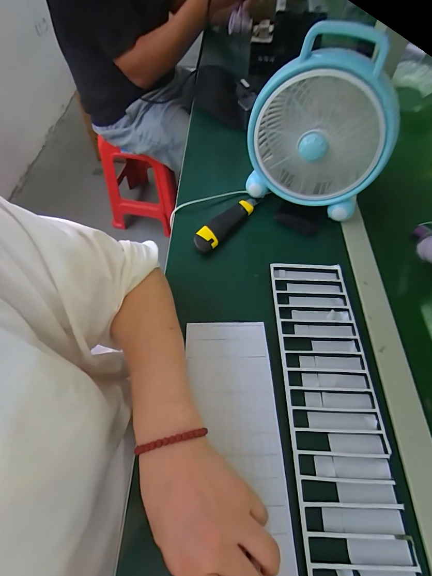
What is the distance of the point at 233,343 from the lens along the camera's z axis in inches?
15.82

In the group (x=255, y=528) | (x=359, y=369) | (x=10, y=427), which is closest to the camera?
(x=10, y=427)

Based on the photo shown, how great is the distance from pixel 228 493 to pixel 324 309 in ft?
0.92

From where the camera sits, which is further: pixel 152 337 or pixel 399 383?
pixel 399 383

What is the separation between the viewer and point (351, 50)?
41.1cm

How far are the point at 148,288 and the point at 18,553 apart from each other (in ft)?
0.77

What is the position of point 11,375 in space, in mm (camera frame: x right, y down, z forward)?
(-143, 61, 211)

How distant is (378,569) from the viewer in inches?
11.24

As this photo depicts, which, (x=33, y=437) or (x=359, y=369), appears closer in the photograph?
(x=33, y=437)

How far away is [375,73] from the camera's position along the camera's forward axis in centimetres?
36.4

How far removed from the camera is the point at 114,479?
0.30m

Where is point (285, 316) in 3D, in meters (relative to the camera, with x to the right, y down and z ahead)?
(0.099, 0.041, 0.433)

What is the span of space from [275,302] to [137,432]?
0.26 m

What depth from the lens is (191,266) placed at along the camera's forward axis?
51.0 cm

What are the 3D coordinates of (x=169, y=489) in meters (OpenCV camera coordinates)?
(-0.036, 0.157, 0.235)

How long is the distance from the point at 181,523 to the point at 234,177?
3.454 feet

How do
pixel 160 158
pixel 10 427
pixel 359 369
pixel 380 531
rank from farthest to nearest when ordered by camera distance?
pixel 160 158 → pixel 359 369 → pixel 380 531 → pixel 10 427

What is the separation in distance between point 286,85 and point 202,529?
1.653 ft

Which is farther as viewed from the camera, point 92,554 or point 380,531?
point 380,531

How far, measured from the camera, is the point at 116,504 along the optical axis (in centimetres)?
30.3

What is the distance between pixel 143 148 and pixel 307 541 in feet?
3.60

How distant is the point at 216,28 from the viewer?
1005mm

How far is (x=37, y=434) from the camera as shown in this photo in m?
0.21
